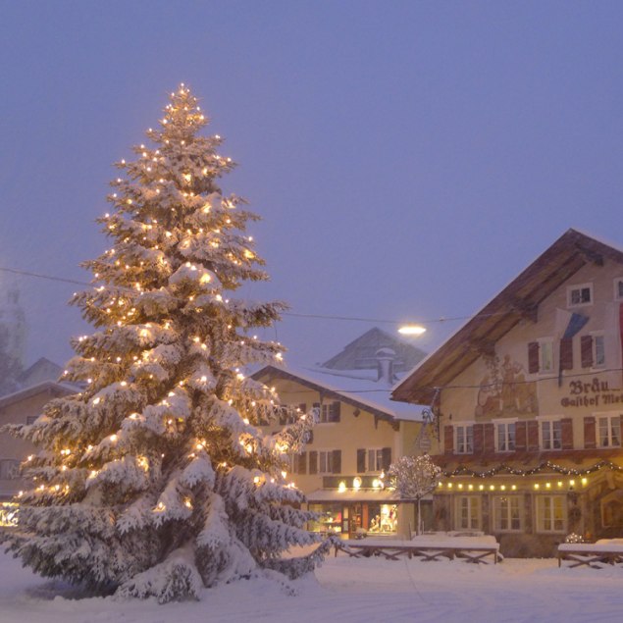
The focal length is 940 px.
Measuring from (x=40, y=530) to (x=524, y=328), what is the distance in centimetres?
2477

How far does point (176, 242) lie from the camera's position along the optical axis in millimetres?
19531

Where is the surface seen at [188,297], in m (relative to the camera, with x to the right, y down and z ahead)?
(-2.52, -0.28, 19.30)

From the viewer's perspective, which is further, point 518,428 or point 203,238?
point 518,428

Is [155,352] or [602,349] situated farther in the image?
[602,349]

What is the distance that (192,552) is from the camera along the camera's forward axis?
17469 millimetres

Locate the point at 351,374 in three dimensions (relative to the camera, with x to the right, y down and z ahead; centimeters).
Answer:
(249, 388, 5816)

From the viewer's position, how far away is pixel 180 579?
54.0ft

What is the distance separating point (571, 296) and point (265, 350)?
785 inches

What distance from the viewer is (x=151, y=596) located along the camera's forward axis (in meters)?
16.5

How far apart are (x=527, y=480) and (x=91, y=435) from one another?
73.4 feet

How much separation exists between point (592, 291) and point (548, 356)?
3.04 metres

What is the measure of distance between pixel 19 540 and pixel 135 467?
2.39 meters

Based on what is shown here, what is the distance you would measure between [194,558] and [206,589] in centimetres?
61

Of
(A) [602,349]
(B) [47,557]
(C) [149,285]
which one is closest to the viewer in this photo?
(B) [47,557]

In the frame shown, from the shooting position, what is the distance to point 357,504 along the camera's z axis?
43531 millimetres

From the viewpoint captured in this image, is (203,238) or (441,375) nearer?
(203,238)

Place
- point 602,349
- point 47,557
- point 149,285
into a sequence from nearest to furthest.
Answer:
point 47,557
point 149,285
point 602,349

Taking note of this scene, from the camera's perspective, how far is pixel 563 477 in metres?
35.1

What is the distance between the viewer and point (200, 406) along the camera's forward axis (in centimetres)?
1853

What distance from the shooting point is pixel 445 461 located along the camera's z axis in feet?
125

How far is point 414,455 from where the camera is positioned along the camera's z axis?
136 feet

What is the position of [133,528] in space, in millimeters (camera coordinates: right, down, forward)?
(-3189, 3894, 16891)
